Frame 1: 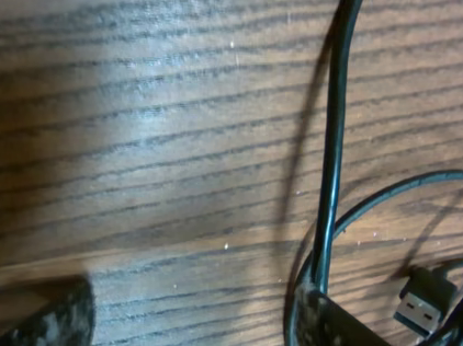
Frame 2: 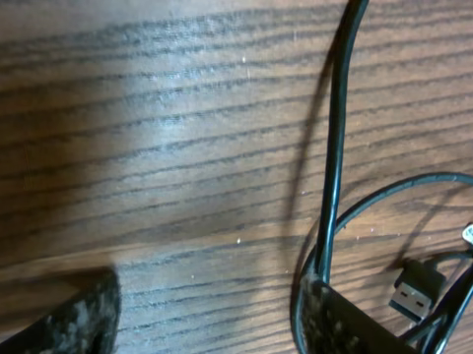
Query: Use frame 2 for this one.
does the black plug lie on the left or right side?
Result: Right
